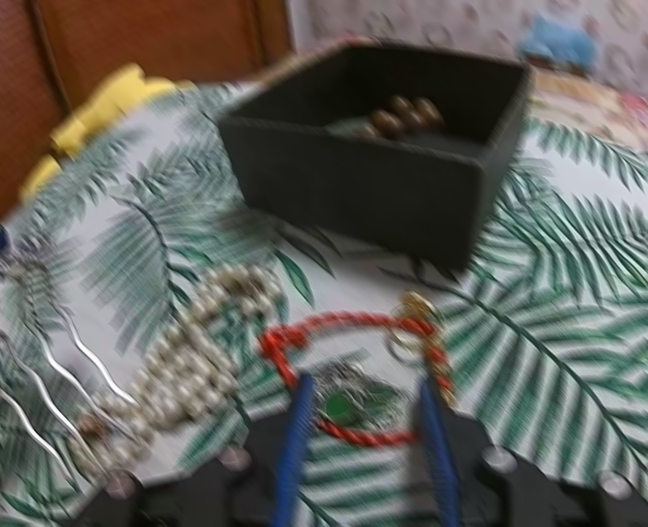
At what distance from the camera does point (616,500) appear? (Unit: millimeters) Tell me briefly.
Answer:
About 49 mm.
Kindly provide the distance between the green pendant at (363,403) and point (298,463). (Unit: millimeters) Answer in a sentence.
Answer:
I'd say 45 mm.
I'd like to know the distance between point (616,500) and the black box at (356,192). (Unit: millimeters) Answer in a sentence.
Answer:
That's roughly 140 mm.
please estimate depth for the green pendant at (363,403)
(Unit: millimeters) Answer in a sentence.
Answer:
It's 126 mm away.
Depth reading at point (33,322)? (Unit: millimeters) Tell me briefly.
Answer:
Approximately 185 mm.
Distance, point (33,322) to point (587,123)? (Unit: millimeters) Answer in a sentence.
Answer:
I get 1138 mm.
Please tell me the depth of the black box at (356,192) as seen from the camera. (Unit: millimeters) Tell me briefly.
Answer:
Roughly 158 mm.
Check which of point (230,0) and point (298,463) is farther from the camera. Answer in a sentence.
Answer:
Point (230,0) is farther.
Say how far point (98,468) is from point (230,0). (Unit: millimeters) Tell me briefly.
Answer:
Around 1334 mm.
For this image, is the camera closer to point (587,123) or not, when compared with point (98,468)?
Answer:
no
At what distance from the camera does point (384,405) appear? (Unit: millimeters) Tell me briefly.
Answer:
125 mm from the camera.
